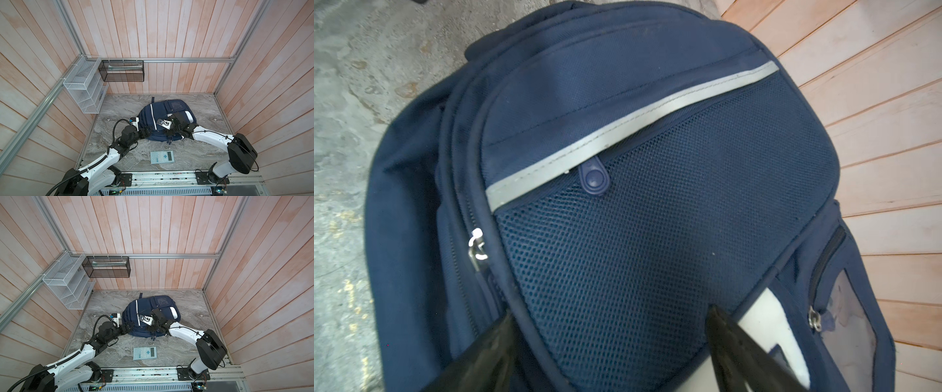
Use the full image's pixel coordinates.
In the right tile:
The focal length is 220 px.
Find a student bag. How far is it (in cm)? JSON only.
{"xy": [653, 237], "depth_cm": 10.7}
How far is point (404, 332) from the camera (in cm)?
9.8
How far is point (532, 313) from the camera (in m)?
0.08
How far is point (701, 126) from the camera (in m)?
0.14
